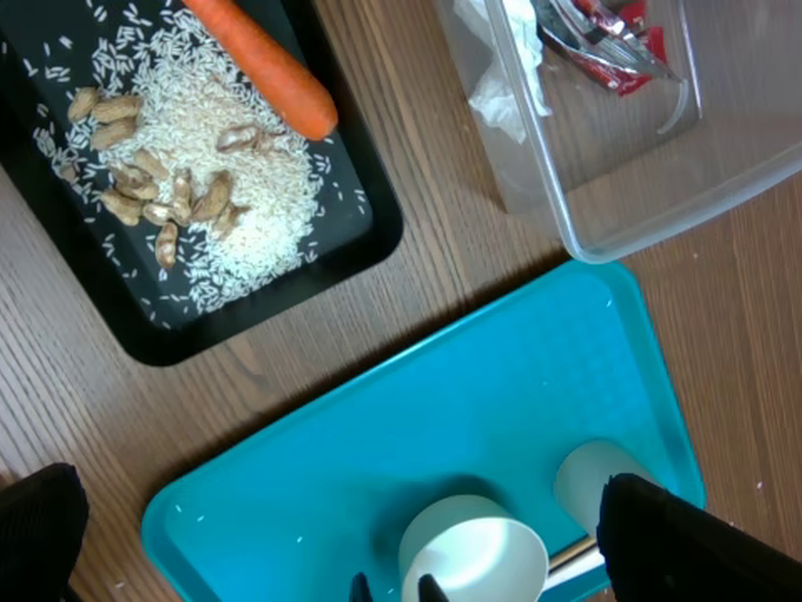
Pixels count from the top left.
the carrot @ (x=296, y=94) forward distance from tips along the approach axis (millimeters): 260
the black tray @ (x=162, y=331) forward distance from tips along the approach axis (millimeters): 243
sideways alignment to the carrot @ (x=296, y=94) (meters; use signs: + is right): -0.027
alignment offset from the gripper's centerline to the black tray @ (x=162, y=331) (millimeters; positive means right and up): (-120, -103)
